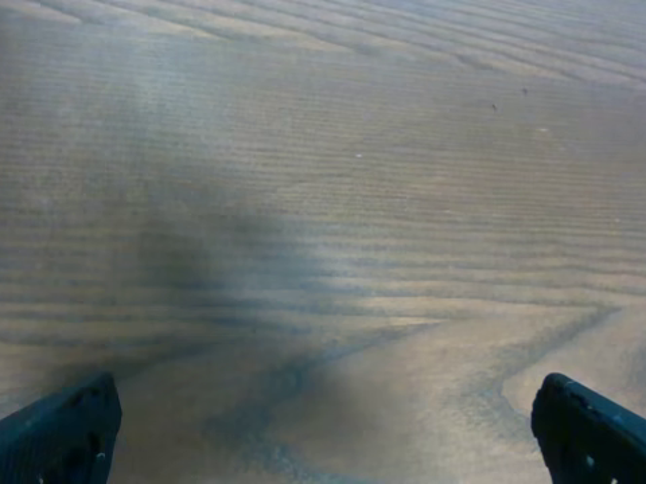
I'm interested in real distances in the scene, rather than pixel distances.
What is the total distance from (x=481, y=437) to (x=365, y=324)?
7.1cm

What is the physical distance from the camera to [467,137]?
277 mm

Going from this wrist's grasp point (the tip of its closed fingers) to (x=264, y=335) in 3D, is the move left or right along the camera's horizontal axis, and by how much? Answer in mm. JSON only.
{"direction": "left", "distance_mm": 24}

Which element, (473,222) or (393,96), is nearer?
(473,222)

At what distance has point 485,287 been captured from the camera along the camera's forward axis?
23.0 centimetres

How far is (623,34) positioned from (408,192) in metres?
0.314

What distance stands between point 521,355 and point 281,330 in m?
0.121

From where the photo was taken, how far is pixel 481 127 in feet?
0.935

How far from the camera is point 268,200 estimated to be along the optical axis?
21.8 cm

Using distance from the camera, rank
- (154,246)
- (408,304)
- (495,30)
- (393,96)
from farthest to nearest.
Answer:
(495,30)
(393,96)
(408,304)
(154,246)

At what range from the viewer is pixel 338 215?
0.225 m

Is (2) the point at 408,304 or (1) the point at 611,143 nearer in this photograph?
(2) the point at 408,304

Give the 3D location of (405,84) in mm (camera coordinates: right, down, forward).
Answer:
(54, -103, 285)

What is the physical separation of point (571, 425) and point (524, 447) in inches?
5.36

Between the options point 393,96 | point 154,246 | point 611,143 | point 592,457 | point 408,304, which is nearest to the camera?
point 592,457

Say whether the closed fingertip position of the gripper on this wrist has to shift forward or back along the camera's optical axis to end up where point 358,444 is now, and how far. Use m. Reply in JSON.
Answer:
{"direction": "forward", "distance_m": 0.083}

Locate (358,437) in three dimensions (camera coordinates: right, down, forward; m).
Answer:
(0.015, 0.081, 0.180)

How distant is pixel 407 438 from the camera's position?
0.605ft

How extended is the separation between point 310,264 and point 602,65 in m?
0.322

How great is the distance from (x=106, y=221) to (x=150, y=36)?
0.120 metres

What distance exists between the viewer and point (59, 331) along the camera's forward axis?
16.8 cm

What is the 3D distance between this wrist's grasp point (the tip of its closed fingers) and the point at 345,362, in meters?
0.100

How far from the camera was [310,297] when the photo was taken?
0.661 feet

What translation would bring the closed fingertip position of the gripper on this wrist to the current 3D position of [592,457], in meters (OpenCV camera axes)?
(0.049, 0.004, -0.019)

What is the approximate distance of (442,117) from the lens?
27.9cm

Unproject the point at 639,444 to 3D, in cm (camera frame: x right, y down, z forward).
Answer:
(4.7, 3.0, 6.4)

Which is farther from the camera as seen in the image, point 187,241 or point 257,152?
point 257,152
